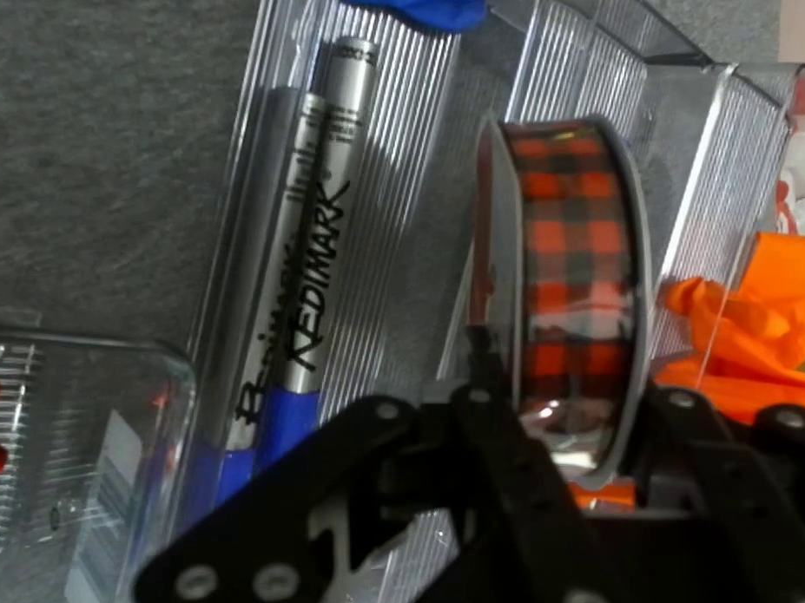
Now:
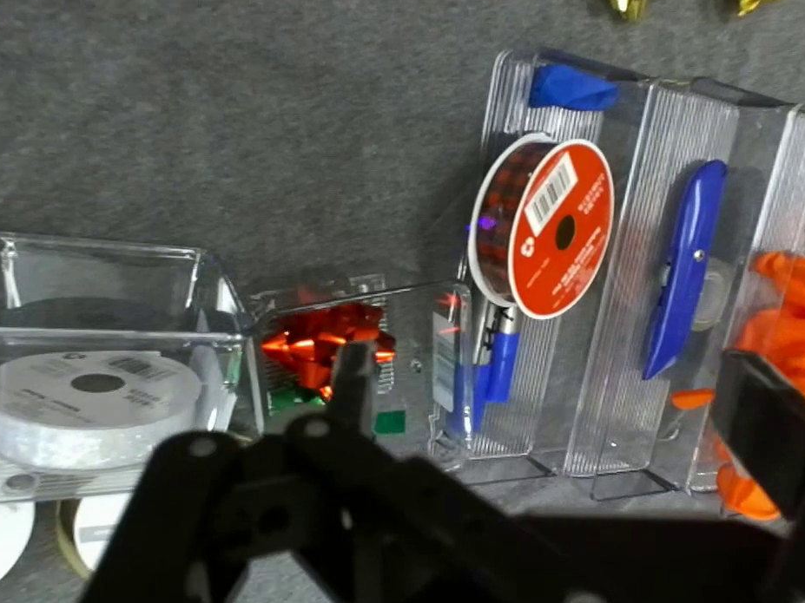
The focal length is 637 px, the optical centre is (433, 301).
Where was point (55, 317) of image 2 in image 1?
out of view
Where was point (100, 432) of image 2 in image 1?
out of view
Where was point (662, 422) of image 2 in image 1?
hidden
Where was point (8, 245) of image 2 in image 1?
out of view
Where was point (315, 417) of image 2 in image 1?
on the gripper
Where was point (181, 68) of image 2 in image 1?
out of view
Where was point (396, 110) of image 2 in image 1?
out of view
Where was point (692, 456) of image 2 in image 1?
hidden
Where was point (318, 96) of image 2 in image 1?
out of view
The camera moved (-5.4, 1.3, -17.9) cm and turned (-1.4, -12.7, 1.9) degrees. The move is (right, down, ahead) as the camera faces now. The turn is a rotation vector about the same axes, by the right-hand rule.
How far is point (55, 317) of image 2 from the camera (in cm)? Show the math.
In image 1: out of view, so can't triangulate
Depth ≈ 28.7 cm
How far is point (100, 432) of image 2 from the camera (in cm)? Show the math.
In image 1: out of view, so can't triangulate
Depth ≈ 20.5 cm
